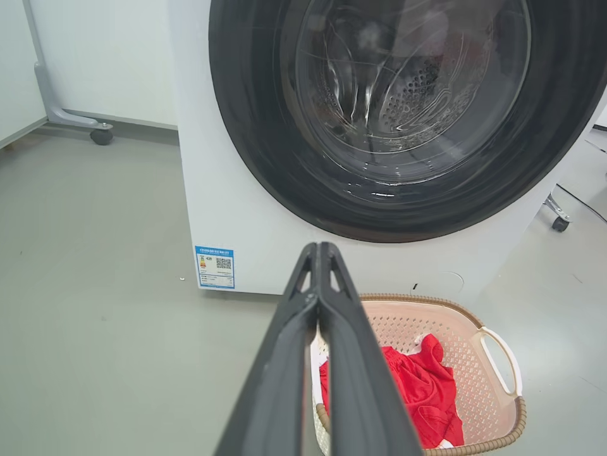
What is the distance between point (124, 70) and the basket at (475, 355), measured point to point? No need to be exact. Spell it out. One hundred twenty-eight centimetres
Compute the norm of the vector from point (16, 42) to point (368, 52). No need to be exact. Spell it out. One hundred eight centimetres
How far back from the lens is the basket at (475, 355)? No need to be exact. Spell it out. Forty-nine centimetres
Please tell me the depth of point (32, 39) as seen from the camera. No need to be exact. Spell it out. Ninety-five centimetres
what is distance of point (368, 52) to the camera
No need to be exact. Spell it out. Forty-one centimetres
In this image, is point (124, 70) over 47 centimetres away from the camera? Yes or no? Yes
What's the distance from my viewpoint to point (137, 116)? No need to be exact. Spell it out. One hundred fourteen centimetres
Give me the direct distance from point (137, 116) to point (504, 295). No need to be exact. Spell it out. One hundred thirty-three centimetres
